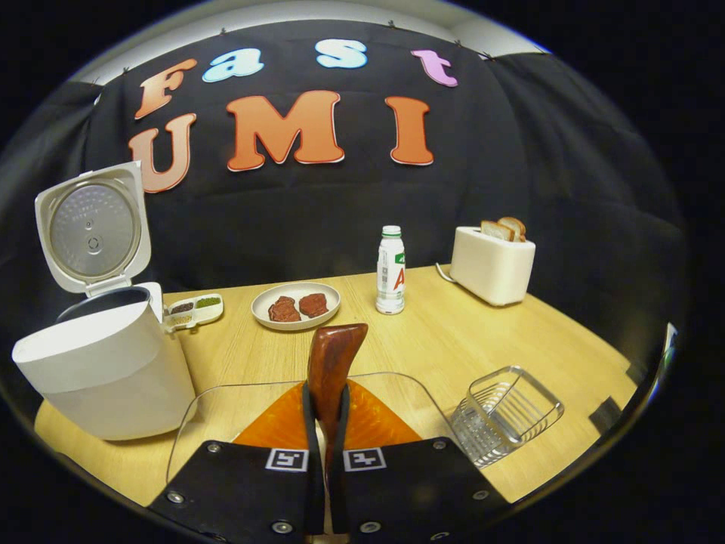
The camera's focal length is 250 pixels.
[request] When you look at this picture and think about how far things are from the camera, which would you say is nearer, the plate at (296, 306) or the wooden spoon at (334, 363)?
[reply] wooden spoon
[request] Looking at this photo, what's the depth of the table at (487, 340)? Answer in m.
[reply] 0.381
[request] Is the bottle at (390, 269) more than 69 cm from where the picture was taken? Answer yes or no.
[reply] No.
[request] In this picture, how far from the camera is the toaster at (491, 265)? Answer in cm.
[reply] 48.3
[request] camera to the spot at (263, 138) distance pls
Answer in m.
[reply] 0.578
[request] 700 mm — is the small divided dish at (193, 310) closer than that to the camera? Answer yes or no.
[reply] Yes.
